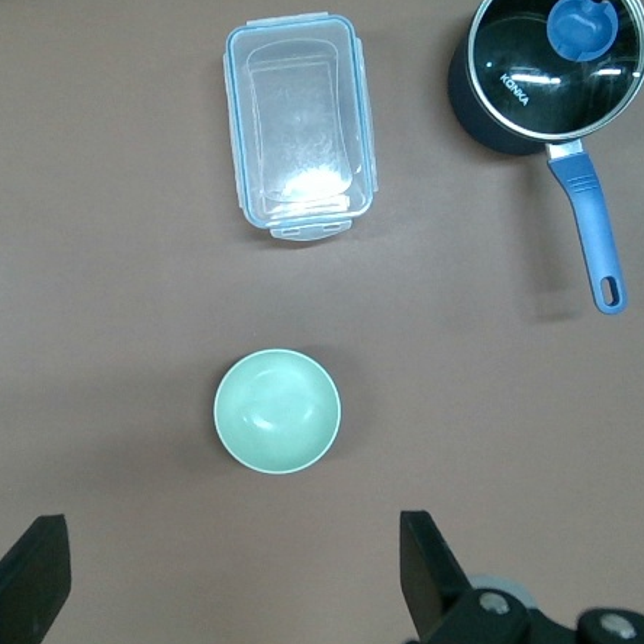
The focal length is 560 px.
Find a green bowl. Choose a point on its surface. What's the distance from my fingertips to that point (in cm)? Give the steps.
Where the fingertips would meet: at (235, 522), depth: about 16.4 cm
Green bowl: at (276, 403), depth: about 62.8 cm
Ahead = object depth - fingertip depth = 62.8 - 16.4 = 46.4 cm
Right of the fingertips: about 1.6 cm
Down from the fingertips: about 3.6 cm
Straight-line distance = sqrt(ahead^2 + right^2 + down^2) = sqrt(46.4^2 + 1.6^2 + 3.6^2) = 46.6 cm
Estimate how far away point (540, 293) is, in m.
0.62
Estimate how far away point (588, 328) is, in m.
0.62
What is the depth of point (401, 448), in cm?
63.7
